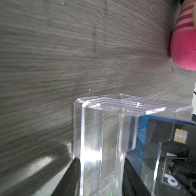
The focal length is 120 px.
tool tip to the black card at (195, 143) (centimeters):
8.2
